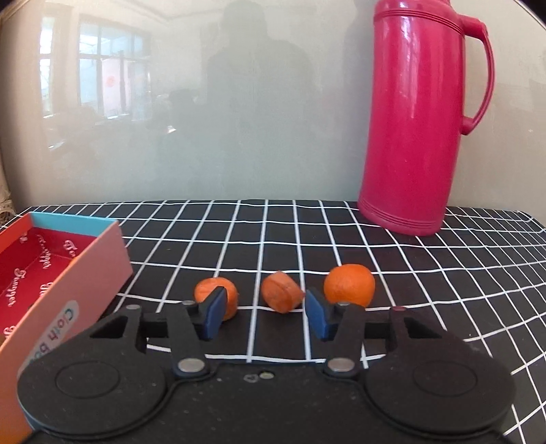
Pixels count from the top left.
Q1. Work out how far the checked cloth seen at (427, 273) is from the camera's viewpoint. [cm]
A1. 22.2 centimetres, roughly.

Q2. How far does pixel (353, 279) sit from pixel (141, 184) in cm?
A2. It comes to 38.1 centimetres.

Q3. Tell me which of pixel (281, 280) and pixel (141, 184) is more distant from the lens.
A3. Pixel (141, 184) is further.

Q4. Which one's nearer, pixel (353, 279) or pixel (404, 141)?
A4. That's pixel (353, 279).

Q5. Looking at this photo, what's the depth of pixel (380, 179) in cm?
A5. Looks like 29.4 centimetres.

